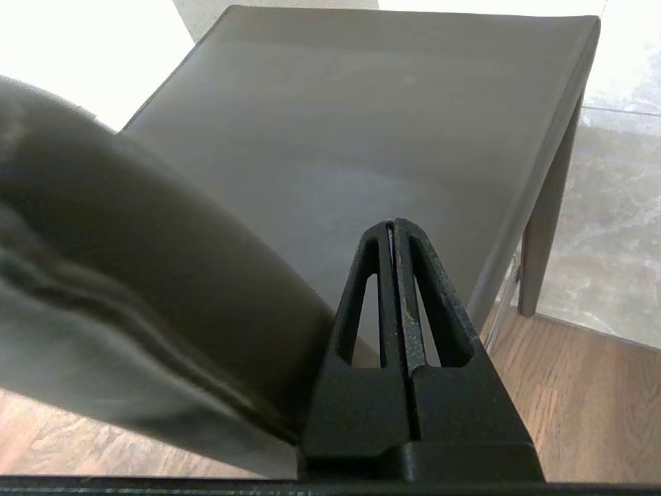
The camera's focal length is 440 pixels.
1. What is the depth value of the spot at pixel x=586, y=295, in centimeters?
81.4
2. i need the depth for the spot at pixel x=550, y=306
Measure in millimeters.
820
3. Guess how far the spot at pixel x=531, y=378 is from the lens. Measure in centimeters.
75.8
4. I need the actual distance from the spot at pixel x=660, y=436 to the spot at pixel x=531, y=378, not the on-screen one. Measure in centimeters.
20.3
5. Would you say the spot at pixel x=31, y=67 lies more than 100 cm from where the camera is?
yes
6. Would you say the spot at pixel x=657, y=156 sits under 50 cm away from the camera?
no
